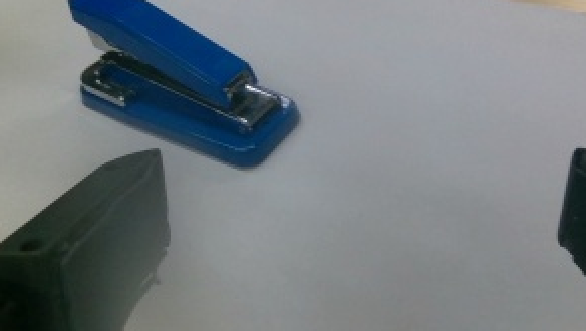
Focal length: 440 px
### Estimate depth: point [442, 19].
Looks like 11.8 inches.

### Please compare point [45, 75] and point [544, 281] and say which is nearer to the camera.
That would be point [544, 281].

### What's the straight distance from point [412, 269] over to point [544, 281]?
About 1.9 inches apart.

